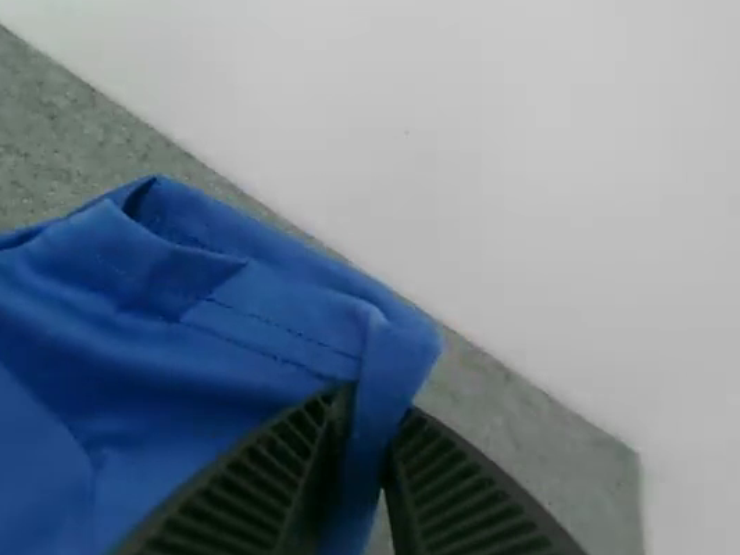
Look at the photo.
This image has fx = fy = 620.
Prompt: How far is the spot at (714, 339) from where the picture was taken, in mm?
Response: approx. 578 millimeters

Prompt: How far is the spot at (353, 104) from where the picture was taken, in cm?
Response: approx. 49.1 centimeters

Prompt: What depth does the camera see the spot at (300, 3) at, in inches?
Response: approx. 17.6 inches

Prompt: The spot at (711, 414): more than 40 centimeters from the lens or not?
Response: yes

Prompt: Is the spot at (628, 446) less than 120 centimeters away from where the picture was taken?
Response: yes

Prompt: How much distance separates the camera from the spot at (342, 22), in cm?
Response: approx. 45.0 centimeters

